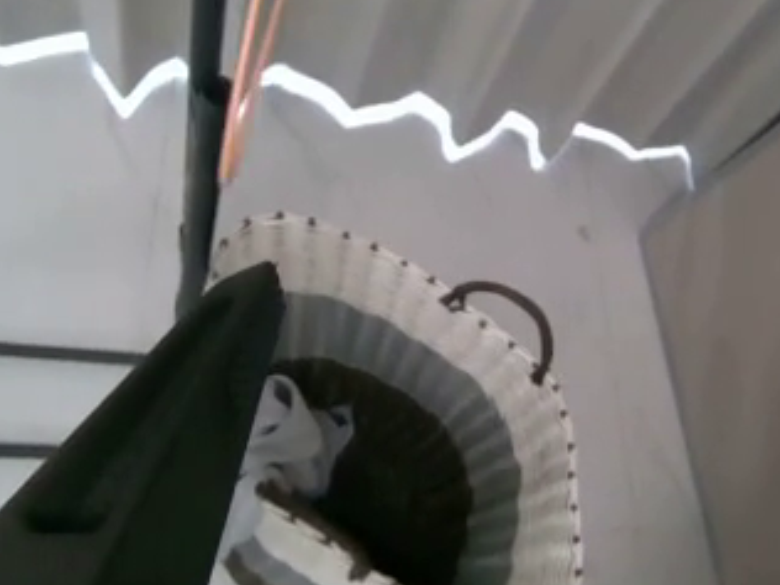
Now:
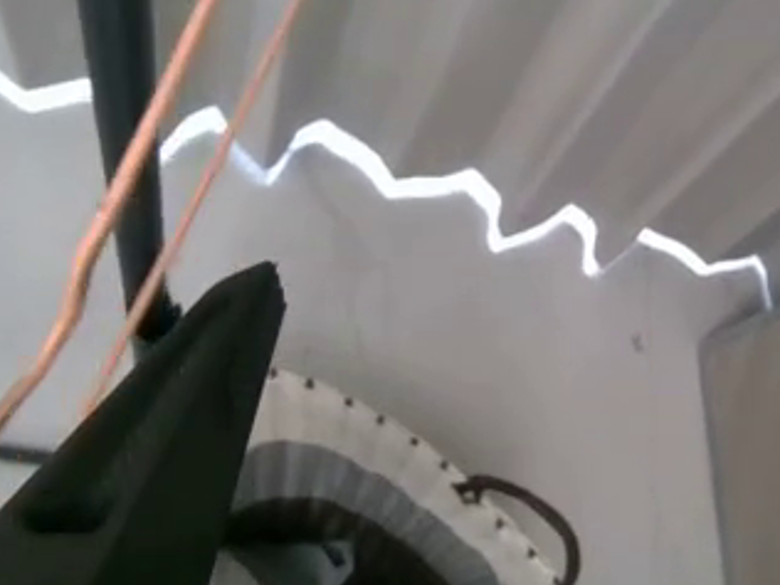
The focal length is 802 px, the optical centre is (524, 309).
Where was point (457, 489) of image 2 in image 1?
[444, 302]
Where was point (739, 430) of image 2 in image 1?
[680, 299]
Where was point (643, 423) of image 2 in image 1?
[595, 301]
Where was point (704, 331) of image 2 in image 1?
[643, 219]
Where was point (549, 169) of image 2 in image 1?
[489, 81]
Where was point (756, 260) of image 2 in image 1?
[681, 149]
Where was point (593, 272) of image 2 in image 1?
[540, 166]
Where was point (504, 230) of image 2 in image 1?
[458, 140]
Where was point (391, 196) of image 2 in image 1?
[350, 125]
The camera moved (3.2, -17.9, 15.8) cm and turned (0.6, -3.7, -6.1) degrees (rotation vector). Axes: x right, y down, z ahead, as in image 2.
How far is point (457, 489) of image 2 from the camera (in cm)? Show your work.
In image 1: (444, 302)
Lens distortion: small
Without the rotation = (444, 302) rotated by (-0.6, 3.7, 6.1) degrees = (497, 305)
Disparity in y = 305 - 489 = -184 px
Pixels from centre = 305 - 309 = -4 px
Depth = (focal length * move down - pixels from centre * move ahead) / disparity = (802 * (-17.9) - (-4) * 15.8) / (-184) = (-14355.8 - (-63.2)) / (-184) = -14292.6 / (-184) = 77.7 cm
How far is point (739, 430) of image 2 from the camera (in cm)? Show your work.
In image 1: (680, 299)
Lens distortion: small
Without the rotation = (680, 299) rotated by (-0.6, 3.7, 6.1) degrees = (734, 327)
Disparity in y = 327 - 430 = -103 px
Pixels from centre = 327 - 309 = 18 px
Depth = (focal length * move down - pixels from centre * move ahead) / disparity = (802 * (-17.9) - 18 * 15.8) / (-103) = (-14355.8 - 284.4) / (-103) = -14640.2 / (-103) = 142.1 cm
